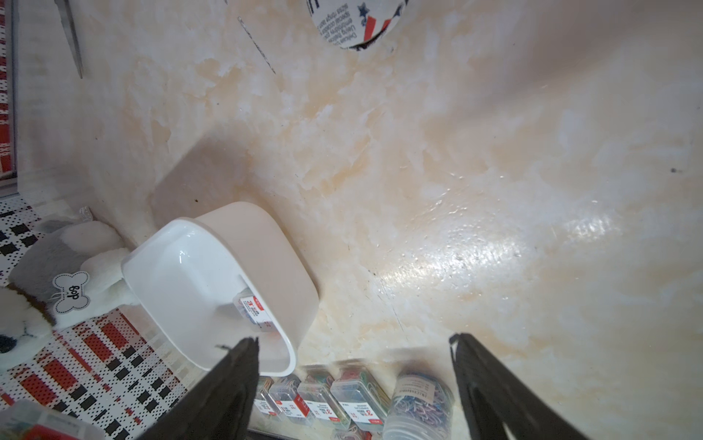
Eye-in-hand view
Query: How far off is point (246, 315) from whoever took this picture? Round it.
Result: 31 cm
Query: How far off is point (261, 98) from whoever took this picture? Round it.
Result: 20 cm
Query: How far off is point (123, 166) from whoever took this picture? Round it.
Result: 33 cm
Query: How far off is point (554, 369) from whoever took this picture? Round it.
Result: 19 cm
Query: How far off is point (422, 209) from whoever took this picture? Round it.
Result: 18 cm
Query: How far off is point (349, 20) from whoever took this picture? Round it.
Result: 12 cm
